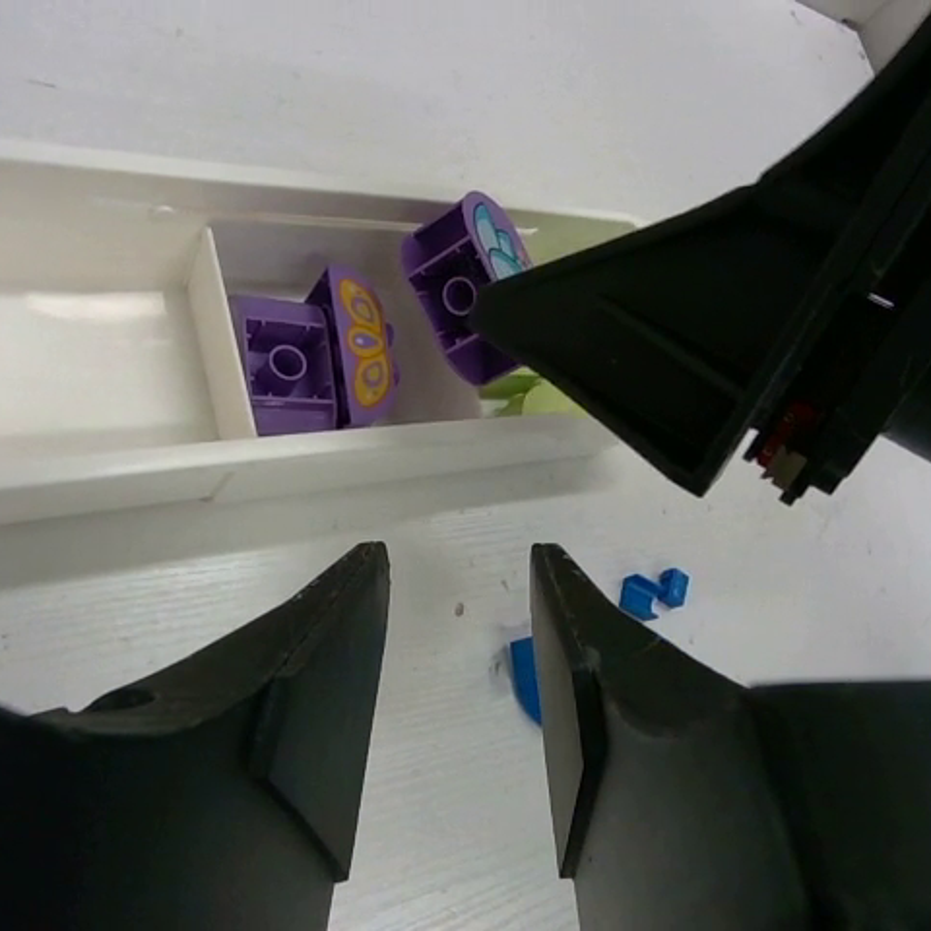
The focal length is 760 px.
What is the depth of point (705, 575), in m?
0.37
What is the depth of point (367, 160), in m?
0.35
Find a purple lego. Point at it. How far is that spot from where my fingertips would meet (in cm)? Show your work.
Where the fingertips would meet: at (469, 559), depth ~ 14.9 cm
Purple lego: at (470, 247), depth ~ 23.8 cm
Ahead = object depth - fingertip depth = 23.8 - 14.9 = 8.9 cm
Right of the fingertips ~ -0.3 cm
Down from the fingertips ~ -8.8 cm
Distance = sqrt(ahead**2 + right**2 + down**2) = sqrt(8.9**2 + (-0.3)**2 + (-8.8)**2) = 12.5 cm
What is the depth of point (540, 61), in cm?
44.2
